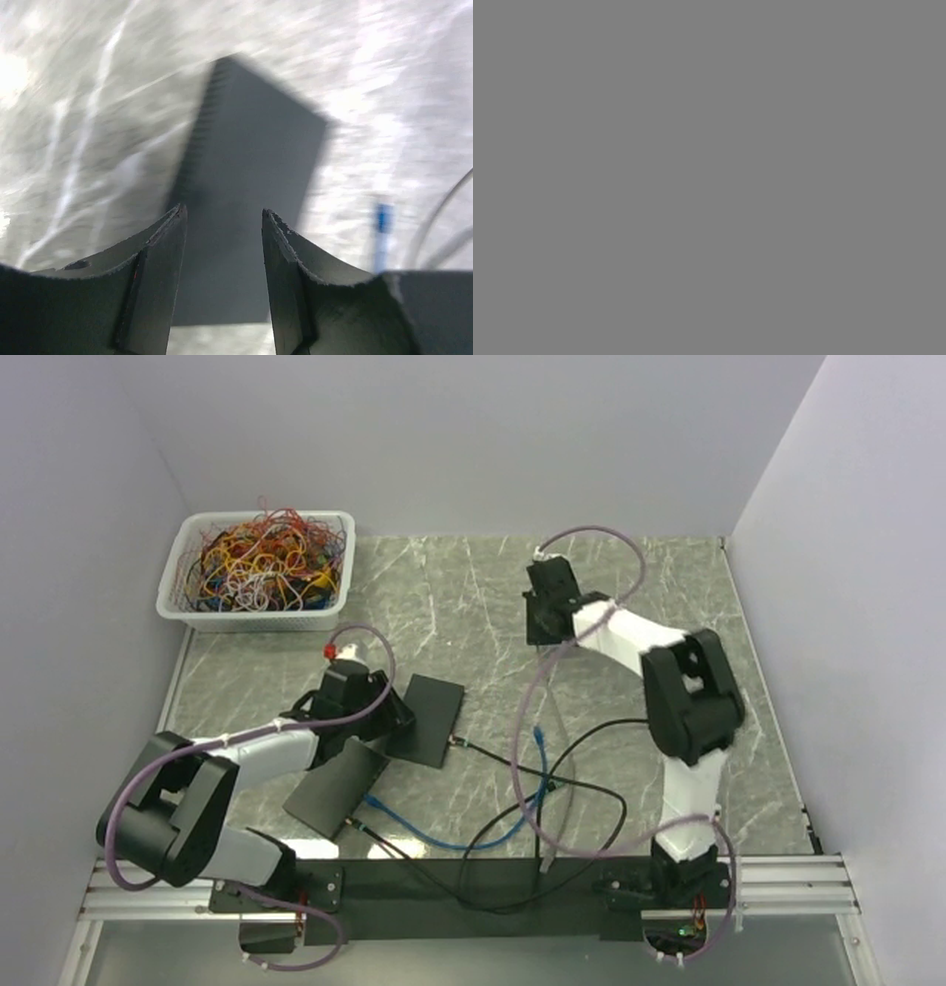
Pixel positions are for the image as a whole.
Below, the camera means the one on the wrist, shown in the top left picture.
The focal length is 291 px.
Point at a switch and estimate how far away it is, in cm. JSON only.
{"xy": [255, 192], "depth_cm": 18.3}
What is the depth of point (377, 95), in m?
0.28
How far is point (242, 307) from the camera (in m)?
0.19
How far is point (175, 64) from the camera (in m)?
0.17
